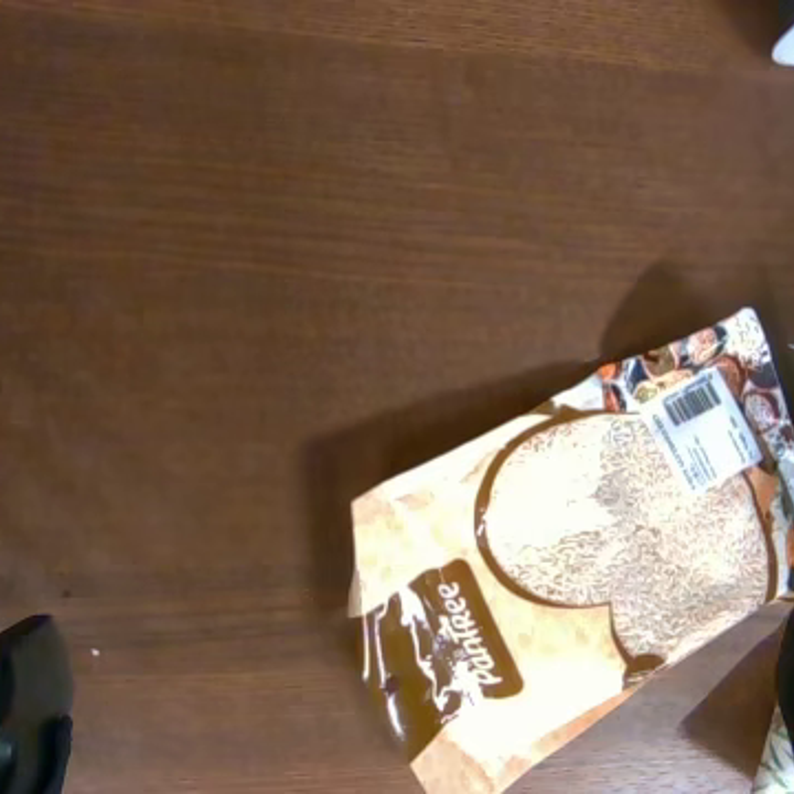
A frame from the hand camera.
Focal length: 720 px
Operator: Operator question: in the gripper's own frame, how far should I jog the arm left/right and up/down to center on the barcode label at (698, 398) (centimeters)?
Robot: 12.5 centimeters right; 7.4 centimeters down
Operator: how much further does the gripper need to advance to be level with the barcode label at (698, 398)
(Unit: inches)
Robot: 9.0 inches
